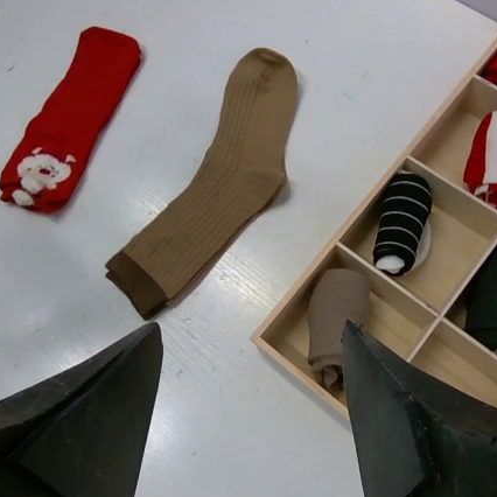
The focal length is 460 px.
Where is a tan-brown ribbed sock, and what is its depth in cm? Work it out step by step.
Position in the image: (239, 177)
Endpoints: (139, 311), (294, 73)
Span in pixels = sqrt((294 - 139)^2 + (311 - 73)^2) = 284 px
Physical span: about 30.7 cm
Depth = focal length * physical span / span in pixels = 460 * 30.7 / 284 = 49.7 cm
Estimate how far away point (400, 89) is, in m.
0.498
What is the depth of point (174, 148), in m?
0.506
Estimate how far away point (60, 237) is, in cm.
49.0
